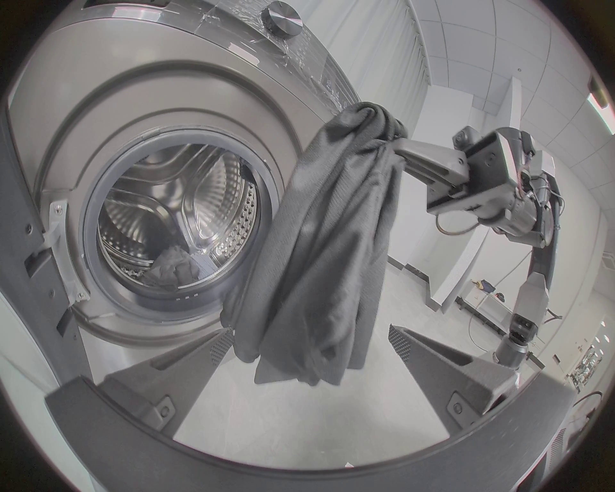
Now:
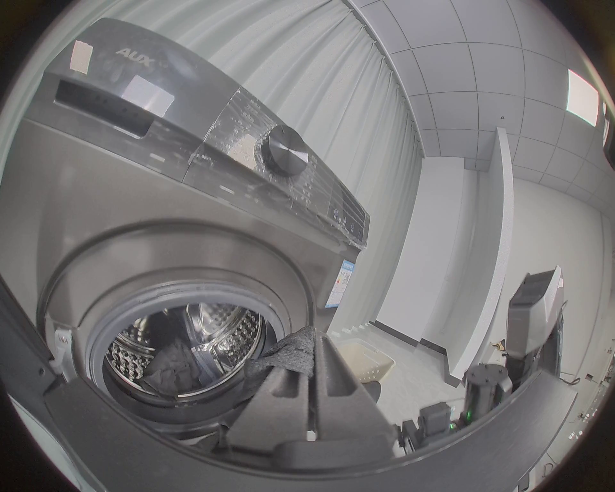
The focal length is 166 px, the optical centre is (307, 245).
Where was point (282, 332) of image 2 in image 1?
[277, 199]
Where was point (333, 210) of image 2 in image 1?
[326, 80]
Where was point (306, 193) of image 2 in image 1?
[300, 56]
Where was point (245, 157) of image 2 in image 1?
[247, 18]
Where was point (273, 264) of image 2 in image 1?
[268, 118]
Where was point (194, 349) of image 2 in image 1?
[192, 254]
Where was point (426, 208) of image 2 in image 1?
[426, 136]
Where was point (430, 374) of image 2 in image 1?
[412, 295]
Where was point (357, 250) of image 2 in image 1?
hidden
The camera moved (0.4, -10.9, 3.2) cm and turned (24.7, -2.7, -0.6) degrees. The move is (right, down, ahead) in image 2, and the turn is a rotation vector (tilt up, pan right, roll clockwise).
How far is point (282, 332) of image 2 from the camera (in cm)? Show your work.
Same point in image 1: (277, 199)
Lens distortion: too large to triangulate
Depth ≈ 27.6 cm
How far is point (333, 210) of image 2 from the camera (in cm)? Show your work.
Same point in image 1: (326, 80)
Lens distortion: too large to triangulate
Depth ≈ 27.4 cm
